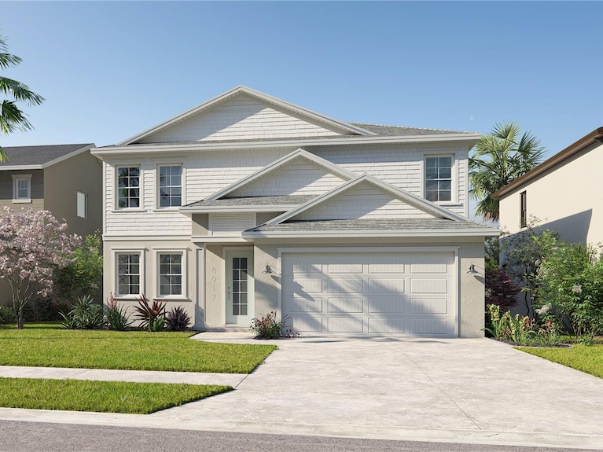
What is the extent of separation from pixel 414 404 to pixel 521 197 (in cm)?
1893

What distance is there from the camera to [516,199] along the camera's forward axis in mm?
24480

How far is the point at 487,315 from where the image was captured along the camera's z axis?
15631mm

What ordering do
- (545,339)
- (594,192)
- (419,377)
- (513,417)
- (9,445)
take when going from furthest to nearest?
(594,192), (545,339), (419,377), (513,417), (9,445)

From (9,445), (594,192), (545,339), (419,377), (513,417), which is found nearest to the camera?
(9,445)

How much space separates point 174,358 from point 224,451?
5.33 metres

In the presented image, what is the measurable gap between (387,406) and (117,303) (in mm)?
12494

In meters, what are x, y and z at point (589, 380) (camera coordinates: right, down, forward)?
(5.00, 2.70, 9.24)

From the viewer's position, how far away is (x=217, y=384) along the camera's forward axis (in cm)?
820

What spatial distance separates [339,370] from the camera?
32.0 ft

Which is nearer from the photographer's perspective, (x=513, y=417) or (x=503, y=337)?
(x=513, y=417)

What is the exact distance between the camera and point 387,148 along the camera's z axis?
57.0 ft

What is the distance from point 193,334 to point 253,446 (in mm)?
10018

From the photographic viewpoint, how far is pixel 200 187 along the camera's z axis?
692 inches

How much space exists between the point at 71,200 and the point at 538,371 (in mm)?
20136

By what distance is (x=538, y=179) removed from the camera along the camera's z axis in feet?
71.2

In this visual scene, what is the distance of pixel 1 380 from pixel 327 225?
9266 mm

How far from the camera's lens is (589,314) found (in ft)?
47.4

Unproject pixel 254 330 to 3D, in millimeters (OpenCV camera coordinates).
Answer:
(-1379, 3035, 14681)

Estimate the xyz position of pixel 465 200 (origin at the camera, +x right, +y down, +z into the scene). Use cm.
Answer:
(530, -82, 1688)

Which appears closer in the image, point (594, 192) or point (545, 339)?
point (545, 339)

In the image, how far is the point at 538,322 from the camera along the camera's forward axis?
1723cm

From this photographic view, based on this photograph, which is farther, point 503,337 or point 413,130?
point 413,130
